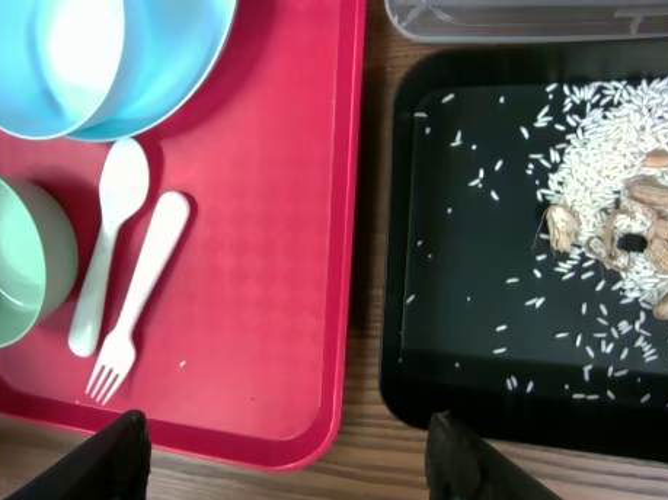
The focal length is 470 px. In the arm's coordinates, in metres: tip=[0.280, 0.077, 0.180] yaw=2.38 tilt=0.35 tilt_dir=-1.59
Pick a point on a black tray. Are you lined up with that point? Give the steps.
Black tray: pixel (470, 230)
Where the gripper would land: (364, 266)
Gap right in the picture ≈ 0.056 m
Gap up in the picture ≈ 0.024 m
Picture right, in the arm's axes = (cos(yaw), sin(yaw)) = (cos(2.38), sin(2.38)) = (-0.724, 0.690)
Picture up, in the arm's axes = (-sin(yaw), cos(yaw)) = (-0.690, -0.724)
Move = gap right × picture right + gap up × picture up = 0.056 × (-0.724, 0.690) + 0.024 × (-0.690, -0.724) = (-0.057, 0.021) m
Goal = tip + move = (0.280, 0.077) + (-0.057, 0.021) = (0.223, 0.098) m
Distance to move = √((-0.057)² + 0.021²) = 0.061 m
Lined up (within 0.02 m)? 0.061 ≥ 0.02, so no
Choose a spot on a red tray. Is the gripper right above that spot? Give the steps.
Red tray: pixel (253, 147)
Where the gripper would land: (364, 266)
Gap right in the picture ≈ -0.066 m
Gap up in the picture ≈ 0.068 m
Picture right, in the arm's axes = (cos(yaw), sin(yaw)) = (cos(2.38), sin(2.38)) = (-0.724, 0.690)
Picture up, in the arm's axes = (-sin(yaw), cos(yaw)) = (-0.690, -0.724)
Move = gap right × picture right + gap up × picture up = -0.066 × (-0.724, 0.690) + 0.068 × (-0.690, -0.724) = (0.001, -0.095) m
Goal = tip + move = (0.280, 0.077) + (0.001, -0.095) = (0.281, -0.018) m
Distance to move = √(0.001² + (-0.095)²) = 0.095 m
Lined up (within 0.02 m)? 0.095 ≥ 0.02, so no
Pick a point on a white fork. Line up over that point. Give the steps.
White fork: pixel (172, 210)
Where the gripper would land: (364, 266)
Gap right in the picture ≈ -0.118 m
Gap up in the picture ≈ 0.031 m
Picture right, in the arm's axes = (cos(yaw), sin(yaw)) = (cos(2.38), sin(2.38)) = (-0.724, 0.690)
Picture up, in the arm's axes = (-sin(yaw), cos(yaw)) = (-0.690, -0.724)
Move = gap right × picture right + gap up × picture up = -0.118 × (-0.724, 0.690) + 0.031 × (-0.690, -0.724) = (0.064, -0.104) m
Goal = tip + move = (0.280, 0.077) + (0.064, -0.104) = (0.344, -0.027) m
Distance to move = √(0.064² + (-0.104)²) = 0.122 m
Lined up already (within 0.02 m)? 0.122 ≥ 0.02, so no
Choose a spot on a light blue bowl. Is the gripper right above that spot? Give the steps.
Light blue bowl: pixel (79, 70)
Where the gripper would land: (364, 266)
Gap right in the picture ≈ -0.180 m
Gap up in the picture ≈ 0.116 m
Picture right, in the arm's axes = (cos(yaw), sin(yaw)) = (cos(2.38), sin(2.38)) = (-0.724, 0.690)
Picture up, in the arm's axes = (-sin(yaw), cos(yaw)) = (-0.690, -0.724)
Move = gap right × picture right + gap up × picture up = -0.180 × (-0.724, 0.690) + 0.116 × (-0.690, -0.724) = (0.050, -0.208) m
Goal = tip + move = (0.280, 0.077) + (0.050, -0.208) = (0.330, -0.131) m
Distance to move = √(0.050² + (-0.208)²) = 0.214 m
Lined up (within 0.02 m)? 0.214 ≥ 0.02, so no
